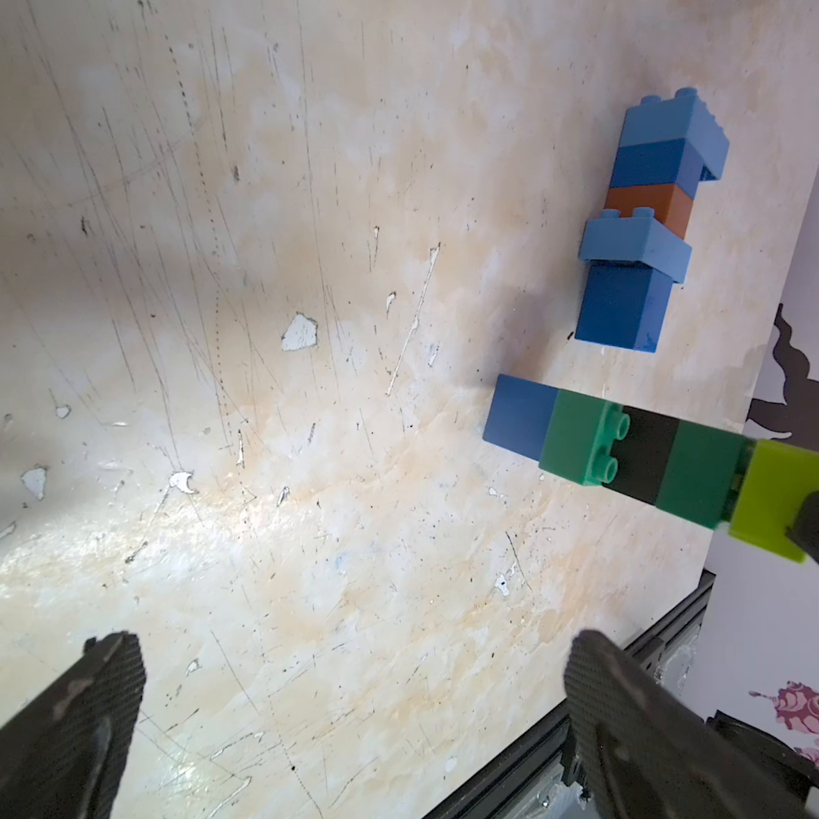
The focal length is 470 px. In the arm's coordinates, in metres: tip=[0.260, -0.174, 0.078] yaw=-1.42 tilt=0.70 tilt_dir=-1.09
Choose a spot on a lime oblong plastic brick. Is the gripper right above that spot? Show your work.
Lime oblong plastic brick: at (790, 473)
Spot straight below the gripper: (216, 525)
Error right in the image ≈ 0.137 m
Error up in the image ≈ 0.015 m
Image right, in the arm's axes = (cos(yaw), sin(yaw)) = (cos(-1.42), sin(-1.42)) = (0.150, -0.989)
Image up, in the arm's axes = (-sin(yaw), cos(yaw)) = (0.989, 0.150)
Move = error right · image right + error up · image up = 0.137 · (0.150, -0.989) + 0.015 · (0.989, 0.150) = (0.035, -0.133) m
Target = tip + move = (0.260, -0.174) + (0.035, -0.133) = (0.295, -0.307) m
Distance to move = √(0.035² + (-0.133)²) = 0.138 m
Lined up (within 0.02 m)? 0.138 ≥ 0.02, so no
